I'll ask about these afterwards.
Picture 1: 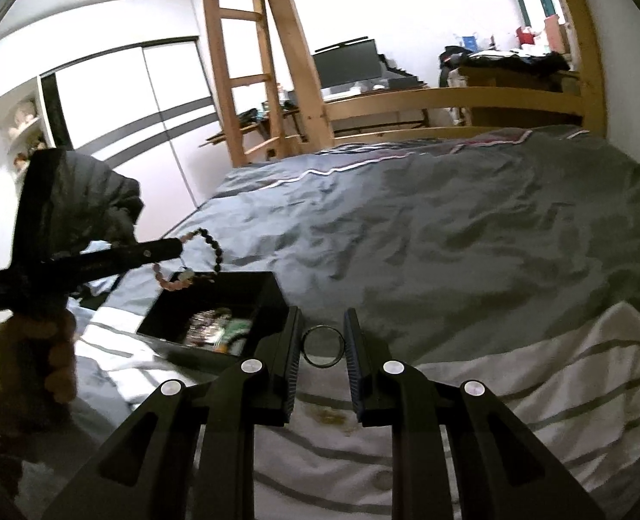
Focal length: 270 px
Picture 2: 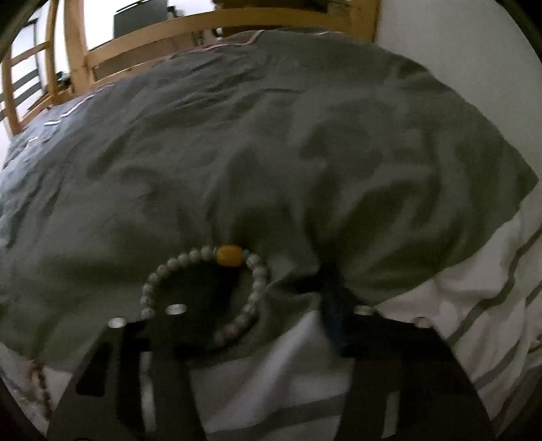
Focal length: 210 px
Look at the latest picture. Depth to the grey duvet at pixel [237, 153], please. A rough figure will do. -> 0.14 meters
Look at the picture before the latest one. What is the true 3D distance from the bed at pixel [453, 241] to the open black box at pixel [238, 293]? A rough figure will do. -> 0.31 meters
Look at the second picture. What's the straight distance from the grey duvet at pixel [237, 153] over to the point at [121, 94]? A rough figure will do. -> 0.32 meters
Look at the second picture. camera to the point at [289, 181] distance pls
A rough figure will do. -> 0.13 meters
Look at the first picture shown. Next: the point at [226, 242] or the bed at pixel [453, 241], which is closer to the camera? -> The bed at pixel [453, 241]
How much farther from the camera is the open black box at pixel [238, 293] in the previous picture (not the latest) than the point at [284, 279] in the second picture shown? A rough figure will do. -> 0.24 meters
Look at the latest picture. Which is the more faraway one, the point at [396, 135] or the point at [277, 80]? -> The point at [277, 80]
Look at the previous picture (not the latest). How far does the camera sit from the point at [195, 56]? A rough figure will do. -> 1.97 meters
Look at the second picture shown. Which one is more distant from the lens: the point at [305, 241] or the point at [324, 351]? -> The point at [305, 241]
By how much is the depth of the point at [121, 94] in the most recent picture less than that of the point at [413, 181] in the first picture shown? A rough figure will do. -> 0.26 meters
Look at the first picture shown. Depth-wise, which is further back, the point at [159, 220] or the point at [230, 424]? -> The point at [159, 220]
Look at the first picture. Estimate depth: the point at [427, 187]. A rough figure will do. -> 0.49 meters
